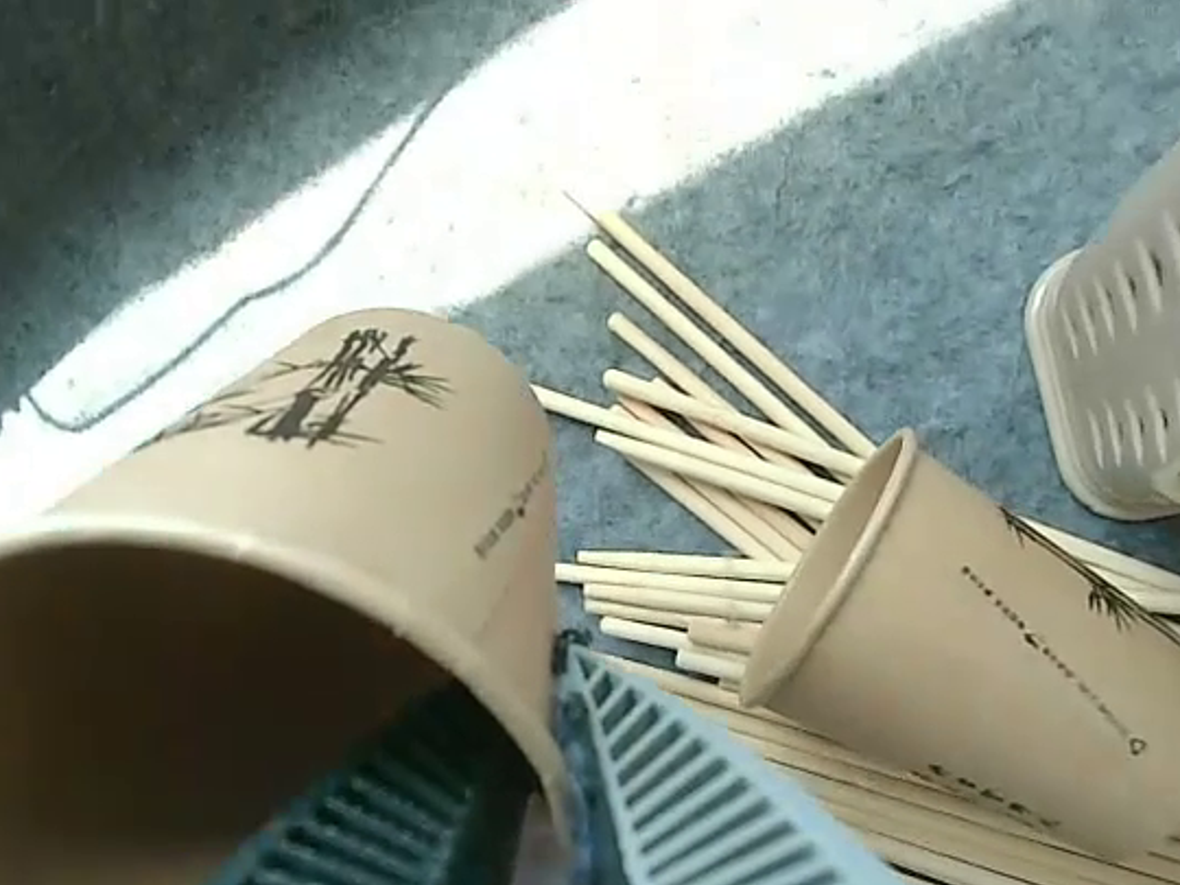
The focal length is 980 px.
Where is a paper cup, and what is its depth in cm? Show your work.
Pixel: (934, 636)
Edge pixels: (944, 783), (1071, 558)
Size in the image = sqrt((1071 - 944)**2 + (783 - 558)**2) = 258 px
Actual size ~ 5.6 cm
Depth = focal length * actual size / size in the image = 980 * 5.6 / 258 = 21.3 cm
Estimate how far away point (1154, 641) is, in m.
0.208
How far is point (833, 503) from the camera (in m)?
0.275
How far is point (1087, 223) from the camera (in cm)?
26.7
